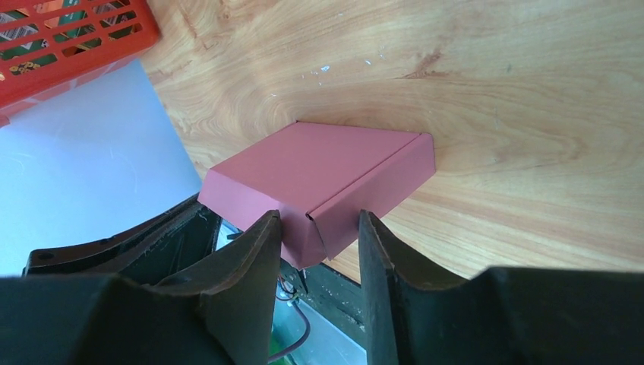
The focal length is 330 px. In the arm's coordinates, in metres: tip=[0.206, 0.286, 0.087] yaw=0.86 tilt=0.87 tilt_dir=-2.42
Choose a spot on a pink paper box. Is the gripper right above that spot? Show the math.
Pink paper box: pixel (323, 171)
Going straight down, the gripper lands at: (411, 151)
Error right in the picture ≈ -0.014 m
Error up in the picture ≈ 0.006 m, ignoring height (the point only appears below the landing spot because of the viewpoint)
Picture right, in the arm's axes = (cos(yaw), sin(yaw)) = (cos(0.86), sin(0.86)) = (0.652, 0.758)
Picture up, in the arm's axes = (-sin(yaw), cos(yaw)) = (-0.758, 0.652)
Move = error right · picture right + error up · picture up = -0.014 · (0.652, 0.758) + 0.006 · (-0.758, 0.652) = (-0.014, -0.007) m
New position = tip + move = (0.206, 0.286) + (-0.014, -0.007) = (0.192, 0.279) m
Distance to move = √((-0.014)² + (-0.007)²) = 0.016 m
Lined up (within 0.02 m)? 0.016 < 0.02, so yes
